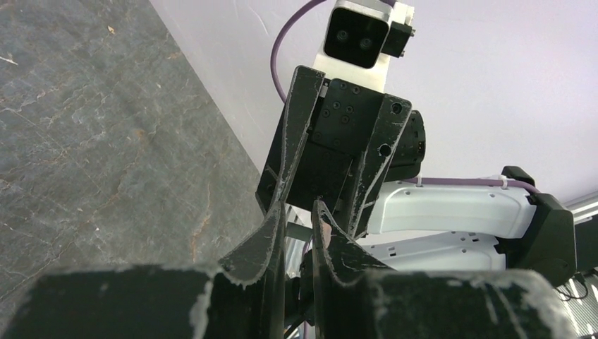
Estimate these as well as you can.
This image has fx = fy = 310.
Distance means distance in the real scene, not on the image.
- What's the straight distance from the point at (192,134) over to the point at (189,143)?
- 22 millimeters
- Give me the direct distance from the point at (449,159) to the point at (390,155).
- 528 millimeters
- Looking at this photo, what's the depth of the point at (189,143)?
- 496 millimeters
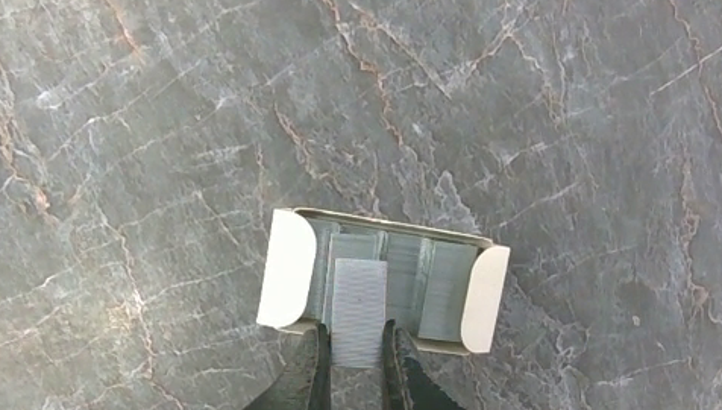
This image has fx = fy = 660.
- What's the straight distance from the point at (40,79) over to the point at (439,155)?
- 103 millimeters
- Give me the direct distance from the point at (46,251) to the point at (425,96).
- 107 millimeters
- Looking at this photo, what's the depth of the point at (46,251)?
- 166 millimeters
